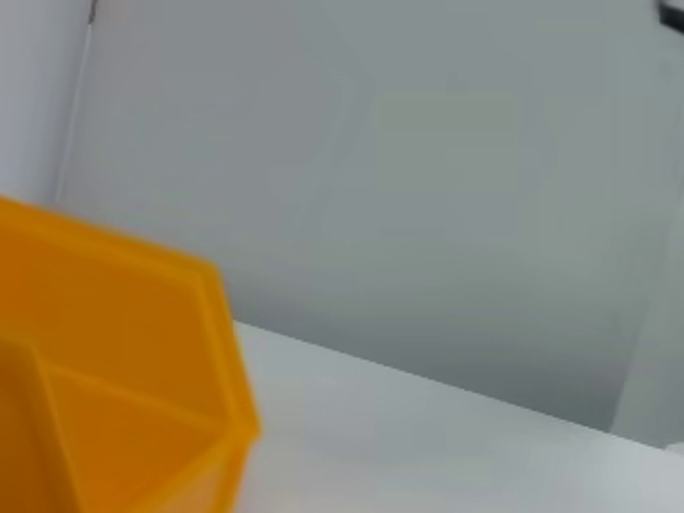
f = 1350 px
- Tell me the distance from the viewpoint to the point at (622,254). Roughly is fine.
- It's about 83 centimeters away.
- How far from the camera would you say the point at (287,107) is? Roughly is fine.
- That's 86 centimeters.
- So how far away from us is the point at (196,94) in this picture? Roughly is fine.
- Somewhere near 87 centimeters.
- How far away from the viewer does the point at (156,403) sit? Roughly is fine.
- That's 54 centimeters.
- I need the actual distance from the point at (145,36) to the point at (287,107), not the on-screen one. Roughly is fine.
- Best guess: 10 centimeters.
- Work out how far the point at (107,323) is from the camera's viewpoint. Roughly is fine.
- Its depth is about 54 centimeters.
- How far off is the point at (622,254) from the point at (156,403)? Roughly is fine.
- ~39 centimeters
